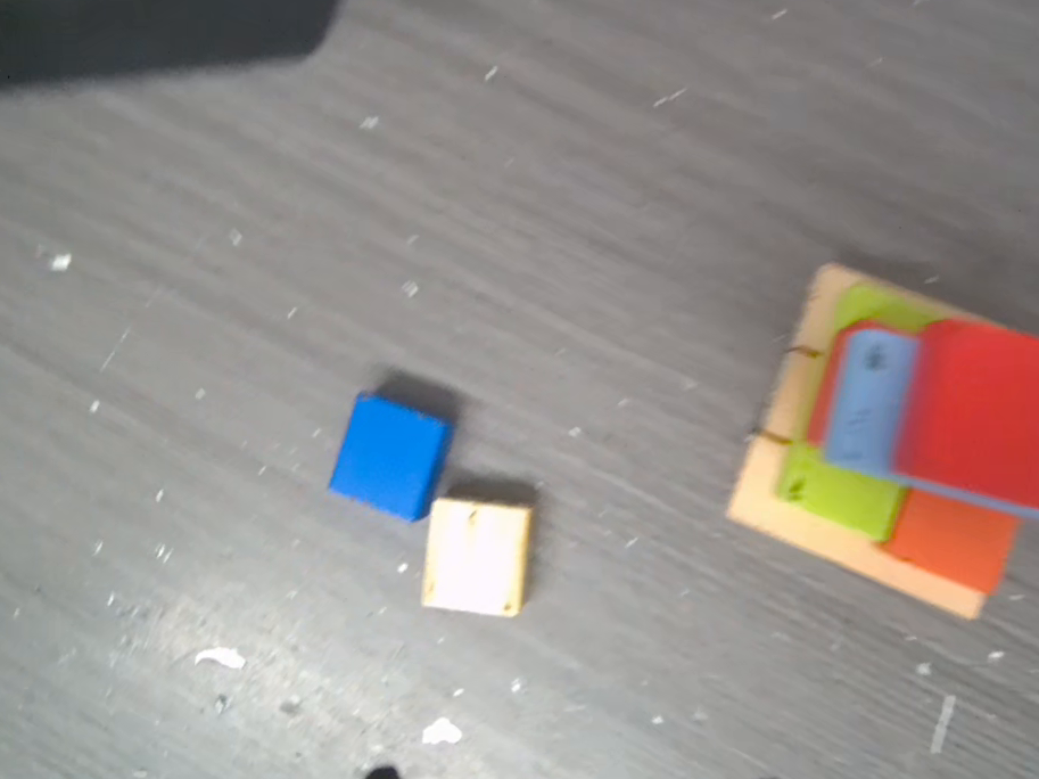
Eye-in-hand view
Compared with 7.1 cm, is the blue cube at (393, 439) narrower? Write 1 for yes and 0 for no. 1
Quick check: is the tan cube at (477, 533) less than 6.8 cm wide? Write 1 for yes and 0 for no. 1
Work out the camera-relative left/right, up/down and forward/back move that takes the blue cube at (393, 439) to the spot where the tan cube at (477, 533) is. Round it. 3 cm right; 3 cm down; 0 cm back
